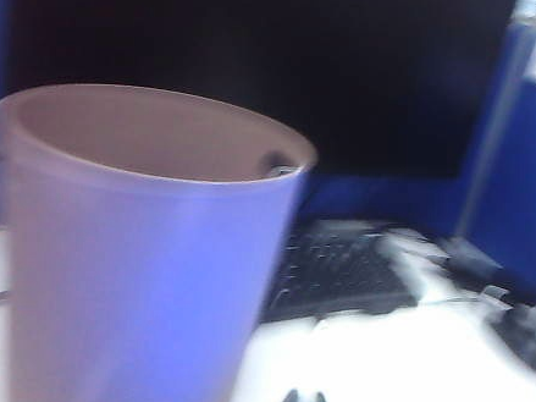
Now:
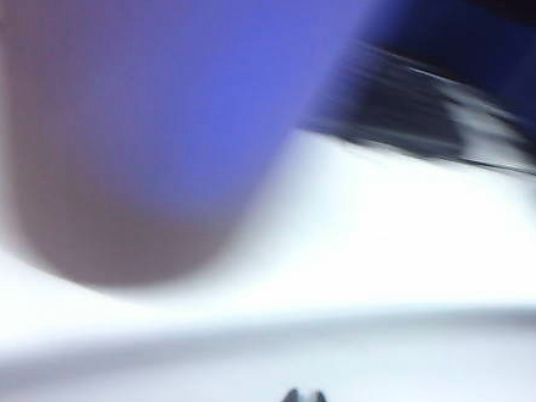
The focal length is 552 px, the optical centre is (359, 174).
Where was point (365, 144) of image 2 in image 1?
[325, 314]
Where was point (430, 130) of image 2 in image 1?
[379, 285]
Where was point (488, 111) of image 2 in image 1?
[436, 248]
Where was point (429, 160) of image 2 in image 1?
[382, 312]
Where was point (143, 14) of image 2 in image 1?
[119, 318]
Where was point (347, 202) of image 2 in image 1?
[312, 372]
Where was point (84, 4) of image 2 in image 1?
[83, 320]
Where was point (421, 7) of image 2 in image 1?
[360, 176]
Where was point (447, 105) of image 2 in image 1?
[392, 258]
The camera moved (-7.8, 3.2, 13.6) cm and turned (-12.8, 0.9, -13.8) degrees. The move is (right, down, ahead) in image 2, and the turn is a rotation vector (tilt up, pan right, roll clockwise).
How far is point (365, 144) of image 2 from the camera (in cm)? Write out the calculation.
Same point in image 1: (325, 314)
Lens distortion: small
With the camera's turn undone = (325, 314) rotated by (12.8, -0.9, 13.8) degrees = (300, 176)
Shift in x = 300 − 365 = -65 px
Pixels from centre = 300 − 359 = -59 px
Depth = (focal length × move right − pixels from centre × move ahead) / shift = (552 × (-7.8) − (-59) × 13.6) / (-65) = (-4305.6 − (-802.4)) / (-65) = -3503.2 / (-65) = 53.9 cm
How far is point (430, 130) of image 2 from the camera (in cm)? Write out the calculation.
Same point in image 1: (379, 285)
Lens distortion: small
With the camera's turn undone = (379, 285) rotated by (12.8, -0.9, 13.8) degrees = (358, 162)
Shift in x = 358 − 430 = -72 px
Pixels from centre = 358 − 359 = -1 px
Depth = (focal length × move right − pixels from centre × move ahead) / shift = (552 × (-7.8) − (-1) × 13.6) / (-72) = (-4305.6 − (-13.6)) / (-72) = -4292 / (-72) = 59.6 cm
